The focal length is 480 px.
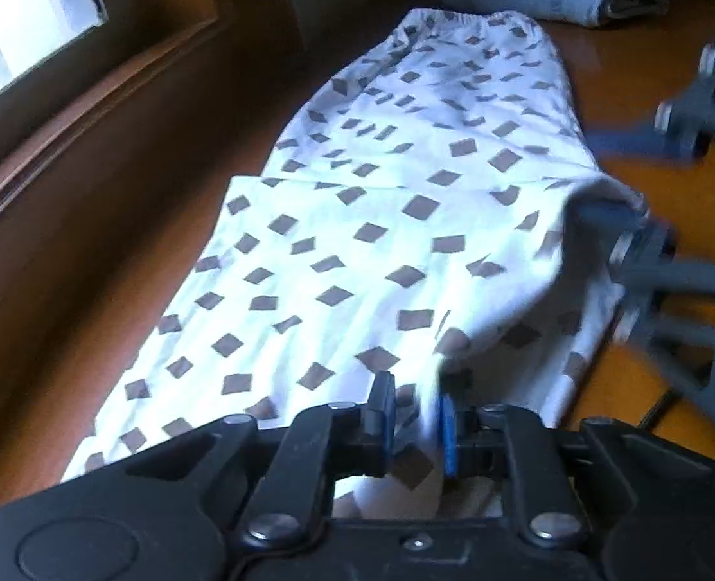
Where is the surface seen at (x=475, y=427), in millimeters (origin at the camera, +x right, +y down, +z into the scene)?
(26, 32, 105)

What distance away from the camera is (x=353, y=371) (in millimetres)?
185

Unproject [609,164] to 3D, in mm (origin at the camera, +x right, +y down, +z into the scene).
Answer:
(149, -75, 249)

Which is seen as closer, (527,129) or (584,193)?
(584,193)

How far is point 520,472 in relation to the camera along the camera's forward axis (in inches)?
2.74

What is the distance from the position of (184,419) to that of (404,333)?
4.10 inches

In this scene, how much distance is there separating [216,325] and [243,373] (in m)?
0.04

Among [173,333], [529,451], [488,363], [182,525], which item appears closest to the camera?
[182,525]

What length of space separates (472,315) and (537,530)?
0.10 meters

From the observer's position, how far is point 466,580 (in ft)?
0.15

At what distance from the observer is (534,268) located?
0.16 meters

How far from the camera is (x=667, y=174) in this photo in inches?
8.99

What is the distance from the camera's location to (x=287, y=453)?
0.08 metres

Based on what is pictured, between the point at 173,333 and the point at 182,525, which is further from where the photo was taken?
the point at 173,333

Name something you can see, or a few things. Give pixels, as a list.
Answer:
- wooden floor (693,192)
- window wall (160,102)
- elastic waistband (468,20)
- patterned trousers (378,218)

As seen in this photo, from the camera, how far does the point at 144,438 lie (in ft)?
0.64

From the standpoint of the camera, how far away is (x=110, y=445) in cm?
19.7

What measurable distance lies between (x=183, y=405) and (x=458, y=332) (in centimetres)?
13.0
